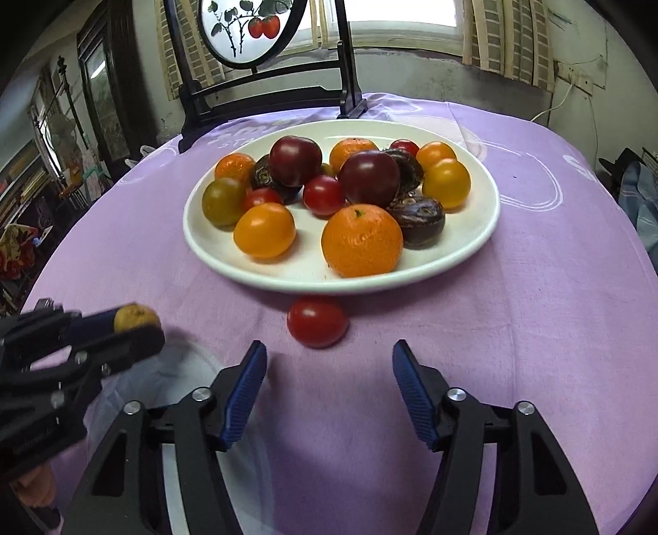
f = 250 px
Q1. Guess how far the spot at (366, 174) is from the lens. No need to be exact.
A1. 149 millimetres.

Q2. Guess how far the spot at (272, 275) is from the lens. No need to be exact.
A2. 153 millimetres.

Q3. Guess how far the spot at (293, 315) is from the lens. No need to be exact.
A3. 124 millimetres.

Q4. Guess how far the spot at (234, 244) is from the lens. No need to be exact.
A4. 176 millimetres.

